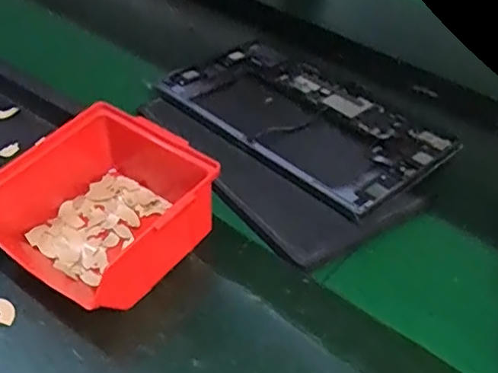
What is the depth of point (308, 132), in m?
0.533
